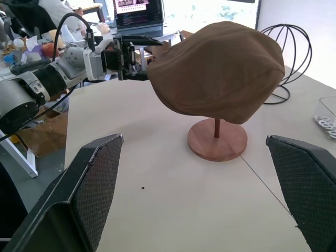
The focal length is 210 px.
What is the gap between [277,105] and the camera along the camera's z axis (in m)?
0.596

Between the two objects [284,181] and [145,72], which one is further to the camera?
[145,72]

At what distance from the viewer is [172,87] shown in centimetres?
34.7

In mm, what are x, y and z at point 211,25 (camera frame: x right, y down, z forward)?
(79, -170, 348)

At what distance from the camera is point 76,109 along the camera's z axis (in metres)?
0.697

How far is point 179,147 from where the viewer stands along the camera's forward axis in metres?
0.507

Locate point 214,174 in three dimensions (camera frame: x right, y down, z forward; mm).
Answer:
(104, 103, 433)

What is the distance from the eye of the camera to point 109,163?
0.275 ft

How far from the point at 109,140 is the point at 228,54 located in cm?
27.5

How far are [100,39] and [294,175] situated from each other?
426mm

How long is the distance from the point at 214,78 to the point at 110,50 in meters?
0.203

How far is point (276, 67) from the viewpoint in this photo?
0.302 meters

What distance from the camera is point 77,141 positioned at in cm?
56.1

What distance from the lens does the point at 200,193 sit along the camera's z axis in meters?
0.404

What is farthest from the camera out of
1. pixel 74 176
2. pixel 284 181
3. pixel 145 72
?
pixel 145 72

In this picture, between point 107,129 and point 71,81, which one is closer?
point 71,81

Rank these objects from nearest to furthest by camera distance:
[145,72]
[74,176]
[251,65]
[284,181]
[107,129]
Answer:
[74,176], [284,181], [251,65], [145,72], [107,129]

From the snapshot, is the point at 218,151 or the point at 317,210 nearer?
the point at 317,210

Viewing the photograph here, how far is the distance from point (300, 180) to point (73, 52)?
16.32 inches

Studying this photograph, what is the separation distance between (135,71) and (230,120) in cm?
20.4

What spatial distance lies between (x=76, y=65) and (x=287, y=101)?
57.5cm

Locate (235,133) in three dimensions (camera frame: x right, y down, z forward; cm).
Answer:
(17.4, 1.8, 51.2)

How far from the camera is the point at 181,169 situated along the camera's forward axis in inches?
17.89
